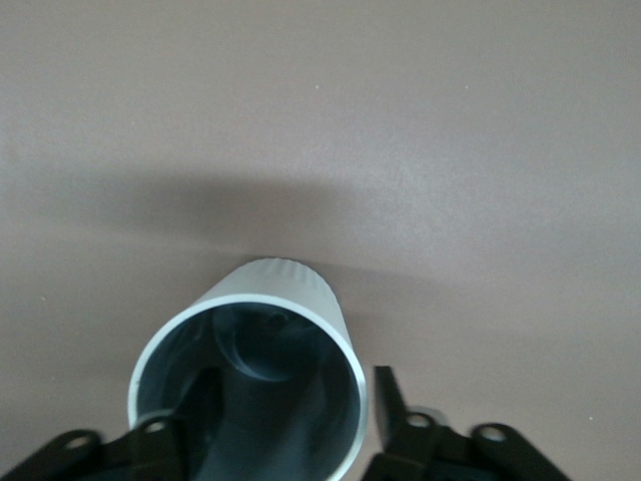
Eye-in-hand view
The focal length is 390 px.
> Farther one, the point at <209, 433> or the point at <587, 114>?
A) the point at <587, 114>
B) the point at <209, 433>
A
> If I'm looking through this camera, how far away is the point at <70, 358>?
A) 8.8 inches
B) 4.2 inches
A
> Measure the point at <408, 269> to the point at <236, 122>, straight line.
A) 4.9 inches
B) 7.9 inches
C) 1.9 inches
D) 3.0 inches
A
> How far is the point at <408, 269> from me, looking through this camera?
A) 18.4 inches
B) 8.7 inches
B
